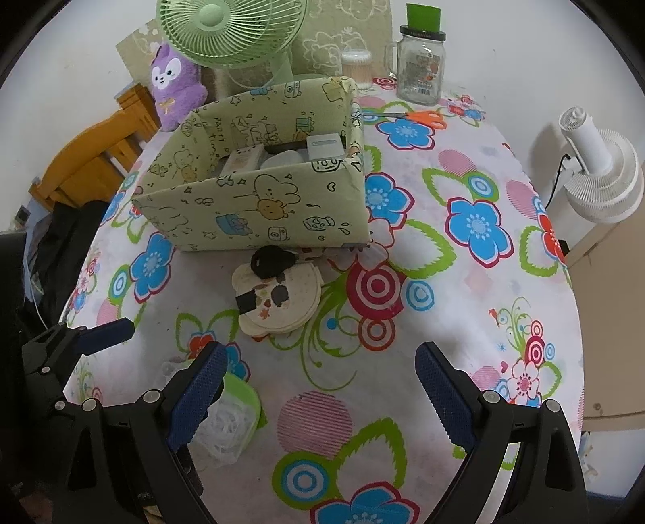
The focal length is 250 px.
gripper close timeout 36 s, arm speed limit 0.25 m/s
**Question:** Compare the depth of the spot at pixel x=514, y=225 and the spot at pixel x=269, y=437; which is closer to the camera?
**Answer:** The spot at pixel x=269, y=437

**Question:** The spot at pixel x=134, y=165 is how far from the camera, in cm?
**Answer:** 38.4cm

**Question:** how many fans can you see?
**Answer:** There are two fans in view.

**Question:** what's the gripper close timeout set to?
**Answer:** 36 s

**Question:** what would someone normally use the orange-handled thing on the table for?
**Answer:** It looks like a pair of scissors, normally used for cutting paper or similar material.

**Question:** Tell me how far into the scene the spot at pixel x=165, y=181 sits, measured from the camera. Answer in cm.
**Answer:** 19.8cm

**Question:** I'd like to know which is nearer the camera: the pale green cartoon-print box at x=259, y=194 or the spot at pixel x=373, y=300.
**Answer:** The pale green cartoon-print box at x=259, y=194

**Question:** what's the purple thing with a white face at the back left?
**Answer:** A plush toy

